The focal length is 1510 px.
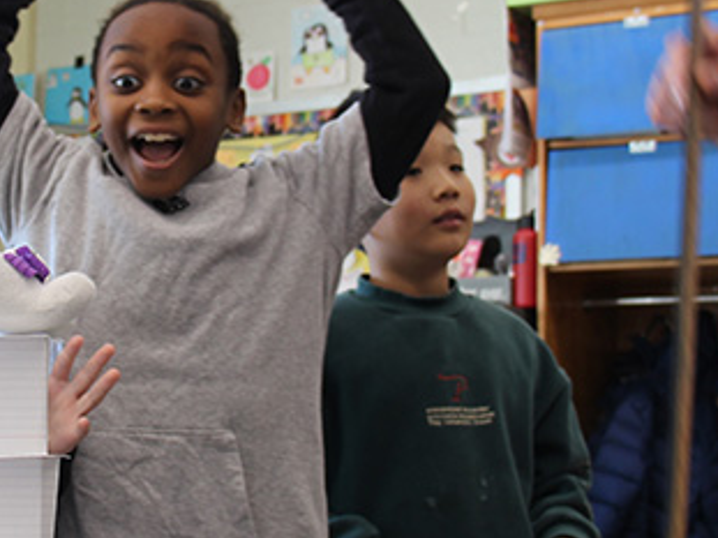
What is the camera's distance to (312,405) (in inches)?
67.6

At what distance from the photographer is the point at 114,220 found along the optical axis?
5.50ft

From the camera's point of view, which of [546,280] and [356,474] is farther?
[546,280]

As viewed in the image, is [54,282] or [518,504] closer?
[54,282]

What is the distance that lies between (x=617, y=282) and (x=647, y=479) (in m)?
0.62

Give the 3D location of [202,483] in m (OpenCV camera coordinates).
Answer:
(-0.16, 0.22, 1.57)

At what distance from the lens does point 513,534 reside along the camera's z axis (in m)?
2.24

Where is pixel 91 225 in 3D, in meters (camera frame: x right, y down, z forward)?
(-0.30, -0.05, 1.69)

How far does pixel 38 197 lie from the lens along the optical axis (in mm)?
1768

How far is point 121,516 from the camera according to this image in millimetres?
1546

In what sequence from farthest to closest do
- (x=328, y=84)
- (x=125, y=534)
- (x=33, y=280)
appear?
(x=328, y=84) > (x=125, y=534) > (x=33, y=280)

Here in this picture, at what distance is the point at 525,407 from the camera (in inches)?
92.4

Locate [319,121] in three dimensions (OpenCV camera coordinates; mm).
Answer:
(-146, -547, 5544)

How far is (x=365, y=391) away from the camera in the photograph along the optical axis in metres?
2.25

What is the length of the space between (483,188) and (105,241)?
3.58 metres

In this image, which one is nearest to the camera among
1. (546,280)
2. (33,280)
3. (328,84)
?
(33,280)

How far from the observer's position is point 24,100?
180 centimetres

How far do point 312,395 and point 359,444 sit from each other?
0.54 meters

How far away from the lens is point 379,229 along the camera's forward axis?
2.39m

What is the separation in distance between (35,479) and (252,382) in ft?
1.52

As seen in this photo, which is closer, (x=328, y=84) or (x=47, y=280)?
(x=47, y=280)

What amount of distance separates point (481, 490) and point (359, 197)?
60cm

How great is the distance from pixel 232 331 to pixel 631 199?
2816 millimetres
